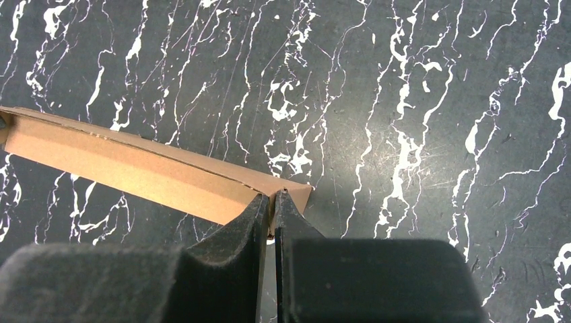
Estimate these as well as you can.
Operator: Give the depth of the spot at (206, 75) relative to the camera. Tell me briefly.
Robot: The depth is 31.7cm.
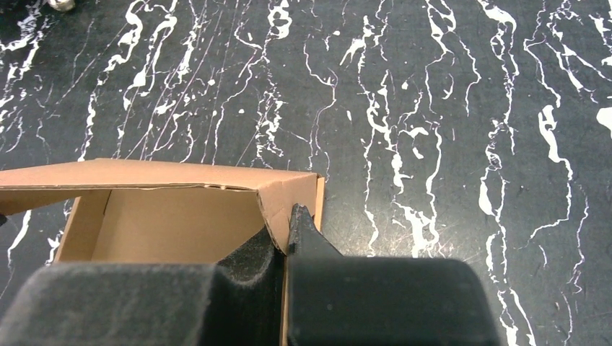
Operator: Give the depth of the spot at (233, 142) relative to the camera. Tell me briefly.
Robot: The depth is 29.0cm.
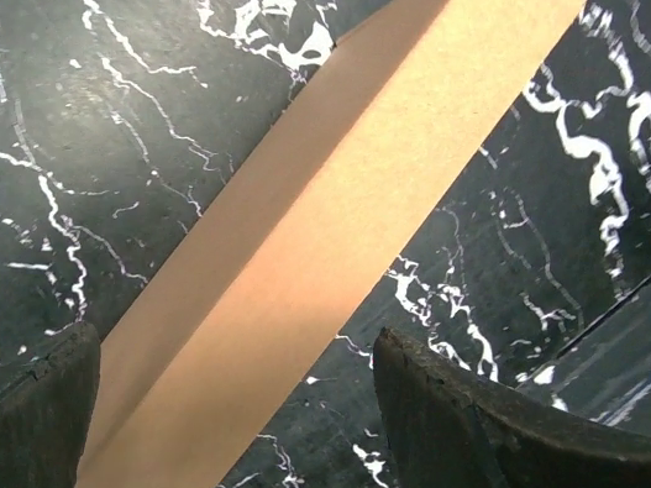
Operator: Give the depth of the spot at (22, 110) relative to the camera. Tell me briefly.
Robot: The depth is 22.1cm.
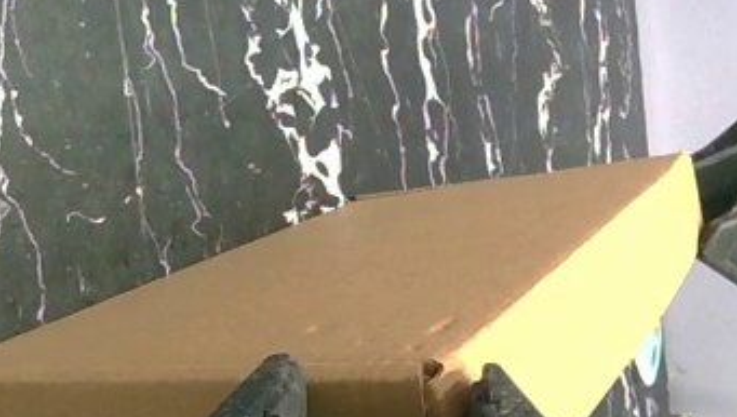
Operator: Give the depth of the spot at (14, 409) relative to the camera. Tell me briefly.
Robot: The depth is 18.5cm.
